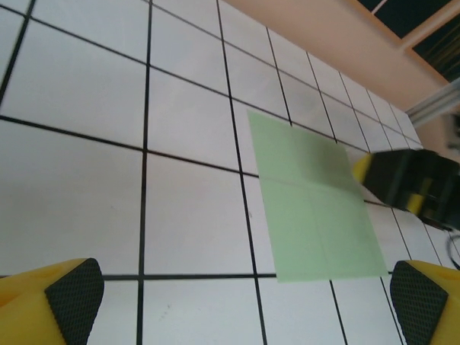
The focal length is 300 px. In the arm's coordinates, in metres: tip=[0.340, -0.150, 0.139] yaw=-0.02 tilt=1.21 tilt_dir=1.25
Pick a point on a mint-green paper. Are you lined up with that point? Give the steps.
Mint-green paper: pixel (322, 236)
Where the gripper would land if lowered vertically: (111, 326)
Error right in the image ≈ 0.205 m
Error up in the image ≈ 0.107 m
Image right, in the arm's axes = (cos(yaw), sin(yaw)) = (cos(-0.02), sin(-0.02)) = (1.000, -0.020)
Image up, in the arm's axes = (-sin(yaw), cos(yaw)) = (0.020, 1.000)
Move = error right · image right + error up · image up = 0.205 · (1.000, -0.020) + 0.107 · (0.020, 1.000) = (0.207, 0.103) m
Goal = tip + move = (0.340, -0.150) + (0.207, 0.103) = (0.547, -0.047) m
Length of the move = √(0.207² + 0.103²) = 0.231 m
Lined up (within 0.02 m)? 0.231 ≥ 0.02, so no
